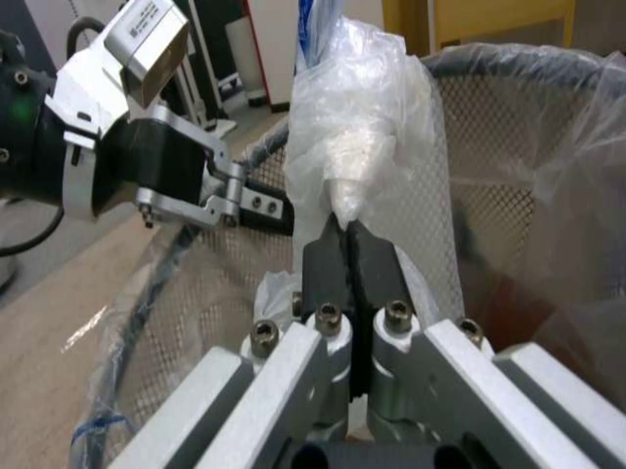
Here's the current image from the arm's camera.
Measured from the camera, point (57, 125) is one hundred forty-six millimetres away.
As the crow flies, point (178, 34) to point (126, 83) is thirty-seven millimetres.
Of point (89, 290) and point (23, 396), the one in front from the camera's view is point (23, 396).
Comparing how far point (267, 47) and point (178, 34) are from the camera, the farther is point (267, 47).
